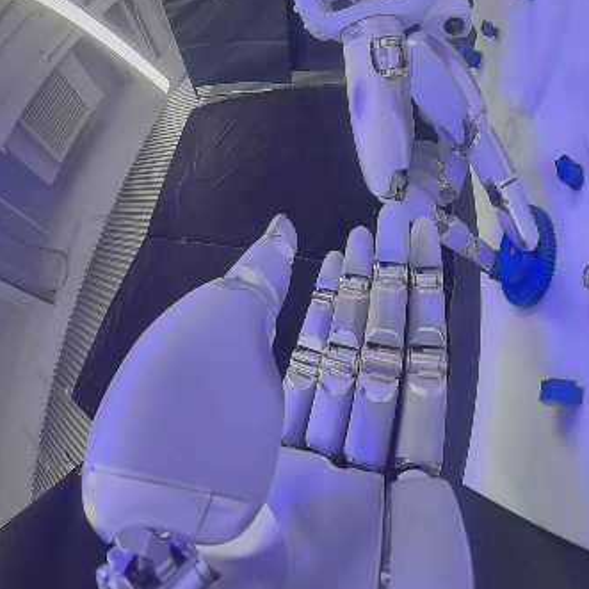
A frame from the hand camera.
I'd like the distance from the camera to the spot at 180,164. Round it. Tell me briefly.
The estimated depth of the spot at 180,164 from the camera is 115 centimetres.
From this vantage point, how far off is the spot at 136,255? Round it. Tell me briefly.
The camera is separated from the spot at 136,255 by 107 centimetres.
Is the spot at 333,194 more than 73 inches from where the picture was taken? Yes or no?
no
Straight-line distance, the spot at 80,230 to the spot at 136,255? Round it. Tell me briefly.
The Euclidean distance from the spot at 80,230 to the spot at 136,255 measures 75 centimetres.
